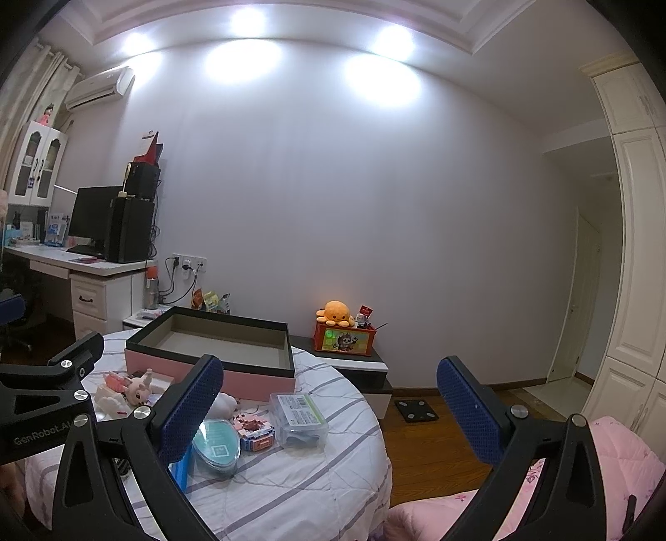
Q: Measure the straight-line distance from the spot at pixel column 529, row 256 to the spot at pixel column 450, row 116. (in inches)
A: Around 53.6 in.
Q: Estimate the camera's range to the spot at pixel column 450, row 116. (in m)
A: The camera is 1.499 m from the spot at pixel column 450, row 116.
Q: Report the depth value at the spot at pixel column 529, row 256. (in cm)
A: It's about 173.9 cm away.
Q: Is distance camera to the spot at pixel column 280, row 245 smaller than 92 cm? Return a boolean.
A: false
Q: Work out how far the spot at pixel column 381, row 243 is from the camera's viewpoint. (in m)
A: I'd say 1.567 m.
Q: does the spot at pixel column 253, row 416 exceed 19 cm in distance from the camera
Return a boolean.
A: true
